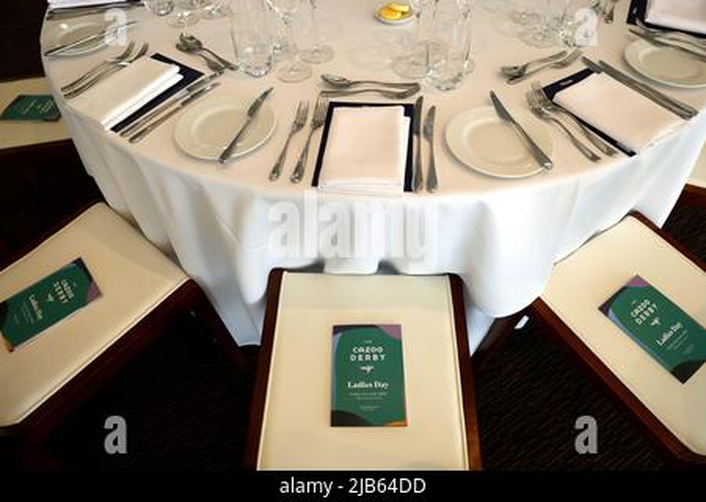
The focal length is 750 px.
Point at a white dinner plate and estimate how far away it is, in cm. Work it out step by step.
Position in the image: (496, 141)
Edges: (446, 134), (551, 152)
Apparent size = sqrt((551 - 446)**2 + (152 - 134)**2) = 107 px
Physical size ~ 19.1 cm
Depth = focal length * physical size / apparent size = 750 * 19.1 / 107 = 133.9 cm
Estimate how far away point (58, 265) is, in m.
1.64
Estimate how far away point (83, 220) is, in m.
1.72
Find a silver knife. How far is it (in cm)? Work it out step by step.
Position in the image: (644, 90)
Edges: (582, 58), (695, 115)
Apparent size = sqrt((695 - 582)**2 + (115 - 58)**2) = 127 px
Physical size ~ 23.5 cm
Depth = focal length * physical size / apparent size = 750 * 23.5 / 127 = 138.8 cm
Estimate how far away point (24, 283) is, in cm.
160.5
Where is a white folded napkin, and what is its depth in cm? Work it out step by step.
Position in the image: (618, 112)
Edges: (564, 90), (672, 130)
Apparent size = sqrt((672 - 564)**2 + (130 - 90)**2) = 115 px
Physical size ~ 21.4 cm
Depth = focal length * physical size / apparent size = 750 * 21.4 / 115 = 139.6 cm
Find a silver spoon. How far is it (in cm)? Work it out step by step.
Position in the image: (360, 82)
Edges: (322, 79), (414, 85)
Apparent size = sqrt((414 - 322)**2 + (85 - 79)**2) = 92 px
Physical size ~ 18.1 cm
Depth = focal length * physical size / apparent size = 750 * 18.1 / 92 = 147.6 cm
